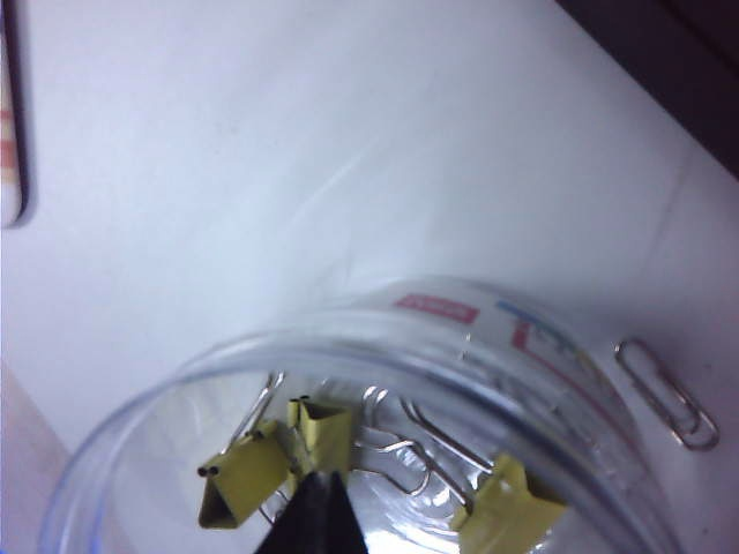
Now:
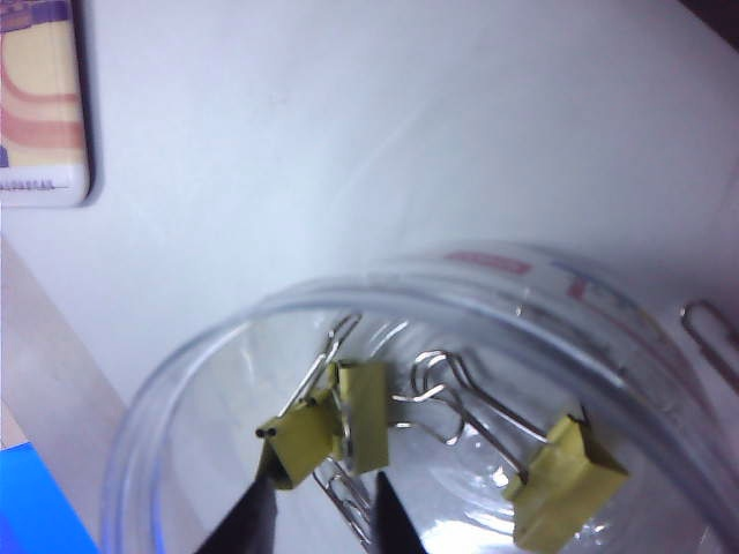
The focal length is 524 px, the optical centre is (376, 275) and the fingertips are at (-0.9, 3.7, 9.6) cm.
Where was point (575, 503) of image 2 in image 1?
[517, 532]
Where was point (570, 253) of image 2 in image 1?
[514, 290]
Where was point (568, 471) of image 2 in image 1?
[511, 502]
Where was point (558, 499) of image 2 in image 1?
[501, 529]
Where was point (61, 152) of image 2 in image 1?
out of view
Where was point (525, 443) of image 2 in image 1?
[471, 474]
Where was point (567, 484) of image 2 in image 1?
[510, 514]
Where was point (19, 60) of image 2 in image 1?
out of view
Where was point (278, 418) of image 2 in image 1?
[221, 455]
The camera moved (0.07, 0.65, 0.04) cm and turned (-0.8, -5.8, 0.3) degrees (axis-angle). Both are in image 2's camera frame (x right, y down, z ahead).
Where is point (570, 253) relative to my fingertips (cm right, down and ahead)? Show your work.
In image 1: (514, 290)
Lens distortion: small
With the camera's turn undone = (514, 290) rotated by (0.8, 5.8, -0.3) degrees = (572, 282)
Parallax in y = 282 - 253 = 29 px
Pixels from centre = 282 - 275 = 7 px
Depth = (focal length * move down - pixels from centre * move ahead) / parallax = (524 * 0.65 - 7 * 0.04) / 29 = (340.6 - 0.28) / 29 = 340.32 / 29 = 11.7 cm
Right of the camera = (x - centre x) * depth / focal length = (570 - 376) * 11.7 / 524 = 4.3 cm
Down from the camera = (y - centre y) * depth / focal length = (253 - 275) * 11.7 / 524 = -0.5 cm
Offset = (right, down, depth) - fingertips = (4.3, -0.5, 11.7) - (-0.9, 3.7, 9.6) = (5.2, -4.2, 2.1) cm
Between the fingers? no
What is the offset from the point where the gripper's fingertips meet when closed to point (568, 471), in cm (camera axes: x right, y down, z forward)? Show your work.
In image 1: (511, 502)
Lens distortion: small
With the camera's turn undone = (511, 502) rotated by (0.8, 5.8, -0.3) degrees = (569, 500)
Parallax in y = 500 - 471 = 29 px
Pixels from centre = 500 - 275 = 225 px
Depth = (focal length * move down - pixels from centre * move ahead) / parallax = (524 * 0.65 - 225 * 0.04) / 29 = (340.6 - 9) / 29 = 331.6 / 29 = 11.4 cm
Right of the camera = (x - centre x) * depth / focal length = (568 - 376) * 11.4 / 524 = 4.2 cm
Down from the camera = (y - centre y) * depth / focal length = (471 - 275) * 11.4 / 524 = 4.3 cm
Offset = (right, down, depth) - fingertips = (4.2, 4.3, 11.4) - (-0.9, 3.7, 9.6) = (5.1, 0.6, 1.8) cm
Between the fingers? no
